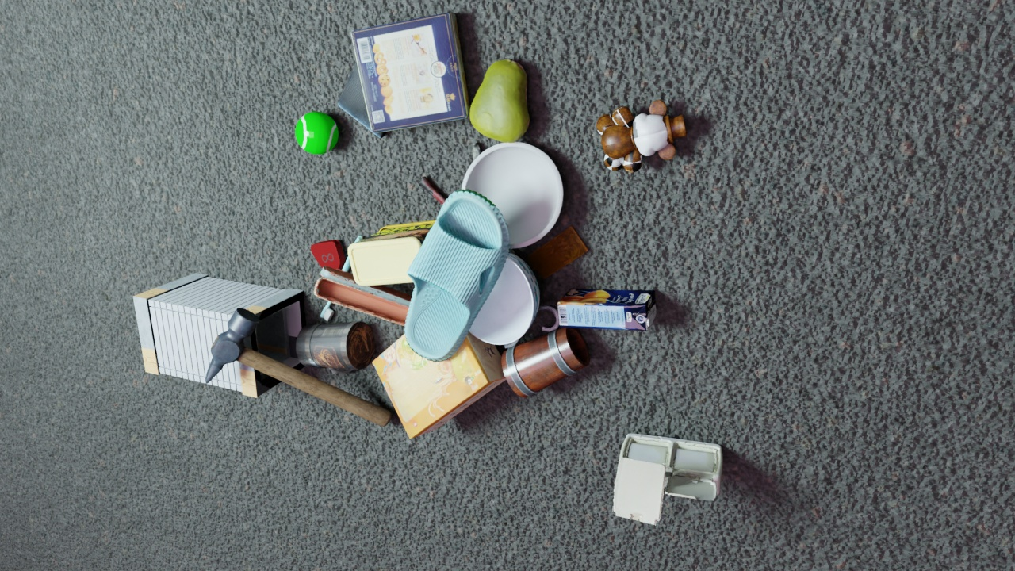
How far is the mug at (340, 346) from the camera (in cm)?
124.8
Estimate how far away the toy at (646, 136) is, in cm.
94.6
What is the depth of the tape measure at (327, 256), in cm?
122.2
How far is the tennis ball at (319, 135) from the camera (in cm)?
112.9
